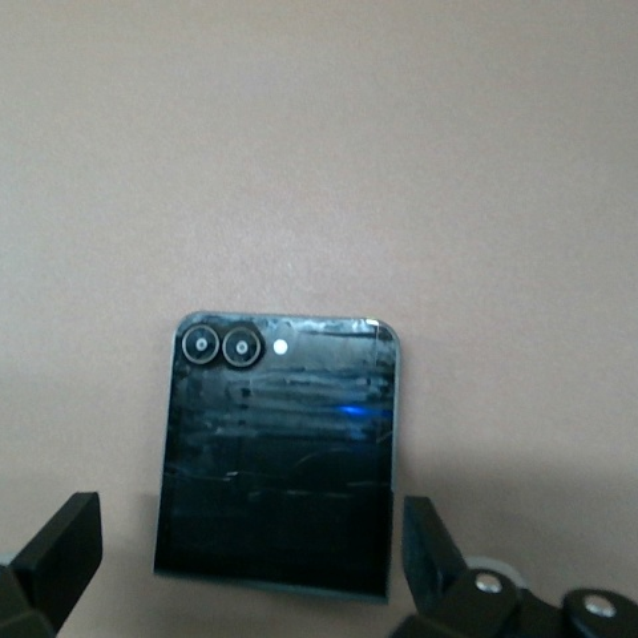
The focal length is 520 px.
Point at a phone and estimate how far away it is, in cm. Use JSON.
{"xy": [277, 492], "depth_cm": 16.1}
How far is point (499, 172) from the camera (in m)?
0.173
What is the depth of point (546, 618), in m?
0.101
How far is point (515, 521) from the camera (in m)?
0.159
